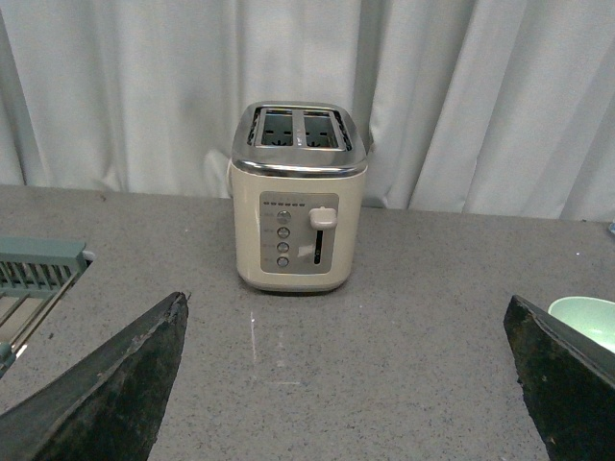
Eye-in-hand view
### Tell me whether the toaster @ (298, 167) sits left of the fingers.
Yes.

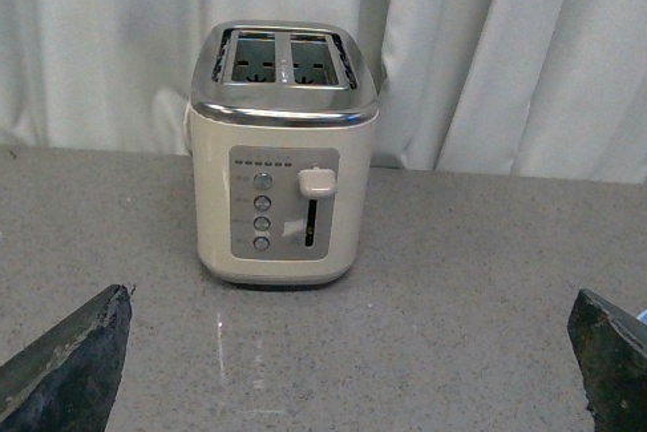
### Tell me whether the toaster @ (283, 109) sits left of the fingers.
Yes.

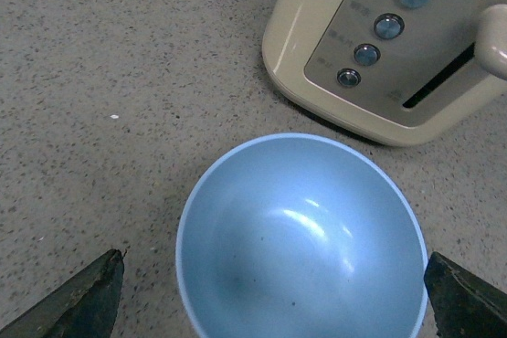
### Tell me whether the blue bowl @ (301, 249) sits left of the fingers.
No.

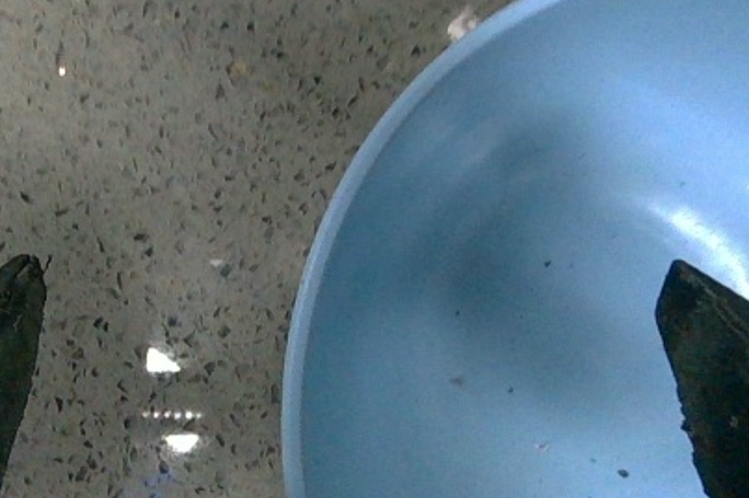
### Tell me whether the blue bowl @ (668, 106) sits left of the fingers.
No.

